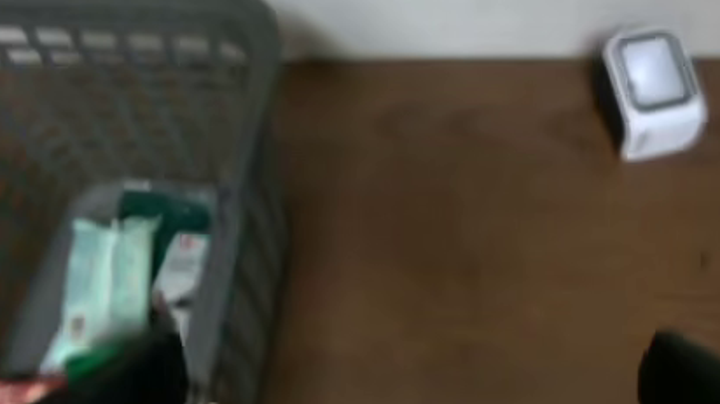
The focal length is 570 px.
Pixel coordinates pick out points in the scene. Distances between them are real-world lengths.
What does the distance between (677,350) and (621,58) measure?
57.6 cm

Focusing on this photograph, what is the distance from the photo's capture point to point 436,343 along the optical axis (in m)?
0.55

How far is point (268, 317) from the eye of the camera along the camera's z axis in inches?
20.09

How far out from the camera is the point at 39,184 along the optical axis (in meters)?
0.56

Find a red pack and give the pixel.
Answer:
(9, 403)

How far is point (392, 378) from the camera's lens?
1.770 feet

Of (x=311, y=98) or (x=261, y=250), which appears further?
(x=311, y=98)

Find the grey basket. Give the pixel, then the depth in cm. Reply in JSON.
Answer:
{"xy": [72, 18], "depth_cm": 41.6}

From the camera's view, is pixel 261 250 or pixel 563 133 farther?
pixel 563 133

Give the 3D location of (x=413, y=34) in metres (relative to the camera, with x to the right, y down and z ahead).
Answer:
(0.064, -0.200, 0.663)

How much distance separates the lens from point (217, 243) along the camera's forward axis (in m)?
0.32

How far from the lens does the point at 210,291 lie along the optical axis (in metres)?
0.31

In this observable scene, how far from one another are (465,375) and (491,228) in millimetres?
152

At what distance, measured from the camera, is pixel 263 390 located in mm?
542

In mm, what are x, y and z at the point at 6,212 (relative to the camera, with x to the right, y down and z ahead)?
(-310, 8, 526)

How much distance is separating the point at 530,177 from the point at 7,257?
51.3 centimetres

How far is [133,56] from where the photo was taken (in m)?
0.44

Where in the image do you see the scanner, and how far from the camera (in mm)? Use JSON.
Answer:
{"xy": [652, 93], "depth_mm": 575}

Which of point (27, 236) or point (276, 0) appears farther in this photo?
point (276, 0)

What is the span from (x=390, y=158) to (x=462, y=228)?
0.380ft
